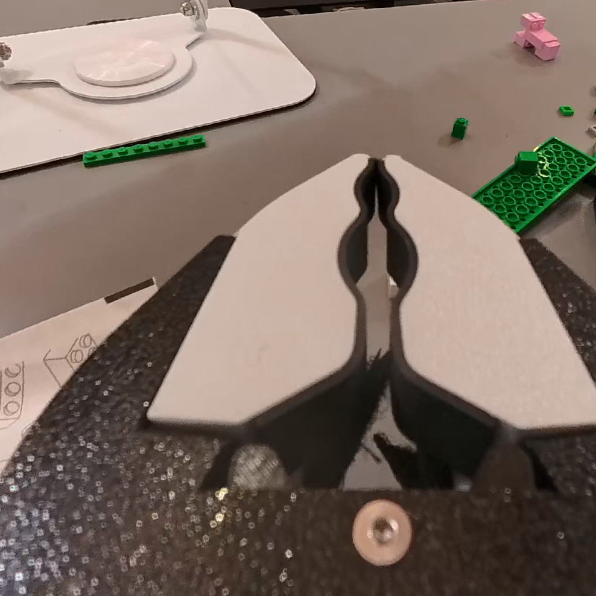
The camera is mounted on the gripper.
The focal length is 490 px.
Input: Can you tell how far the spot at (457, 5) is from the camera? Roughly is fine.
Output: 40 cm
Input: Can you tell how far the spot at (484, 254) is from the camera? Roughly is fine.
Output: 9 cm
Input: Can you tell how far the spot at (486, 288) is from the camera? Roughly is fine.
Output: 8 cm
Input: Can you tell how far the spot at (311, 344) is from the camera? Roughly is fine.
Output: 8 cm
